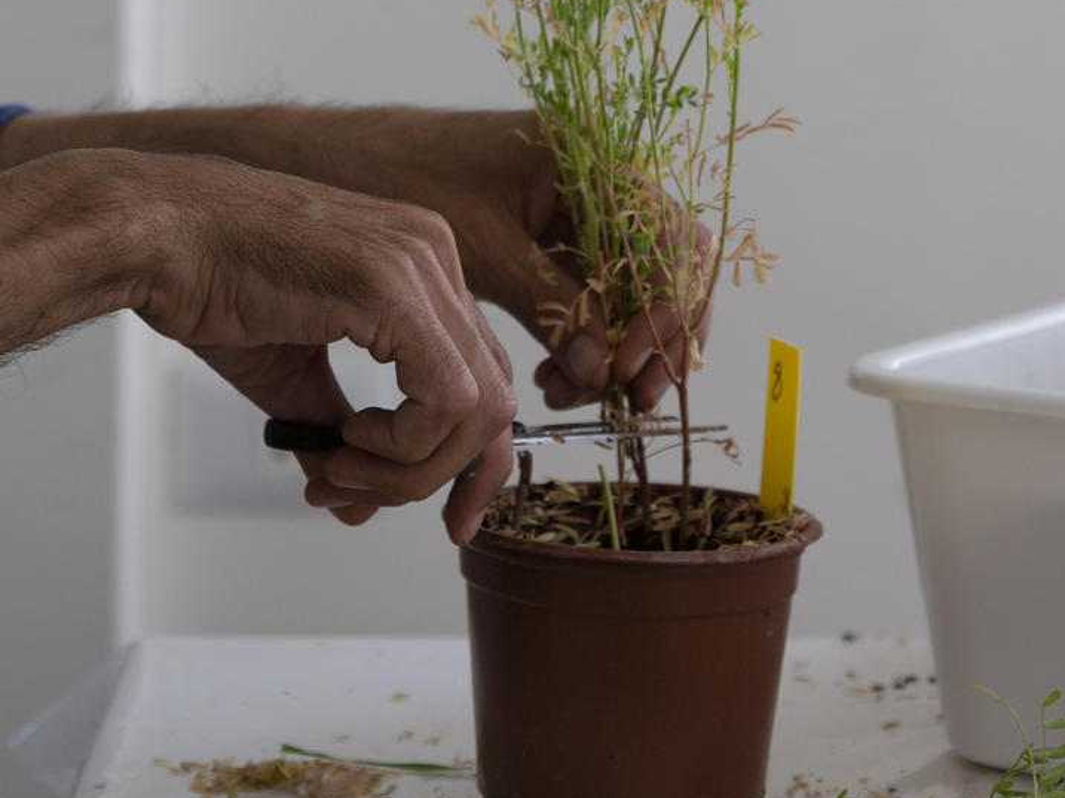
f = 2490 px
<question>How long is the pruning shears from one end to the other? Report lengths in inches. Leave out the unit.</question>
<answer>6.6</answer>
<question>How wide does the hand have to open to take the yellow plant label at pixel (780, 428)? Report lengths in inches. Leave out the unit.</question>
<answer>0.5</answer>
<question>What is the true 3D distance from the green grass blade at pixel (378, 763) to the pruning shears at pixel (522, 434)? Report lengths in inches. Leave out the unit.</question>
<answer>5.6</answer>
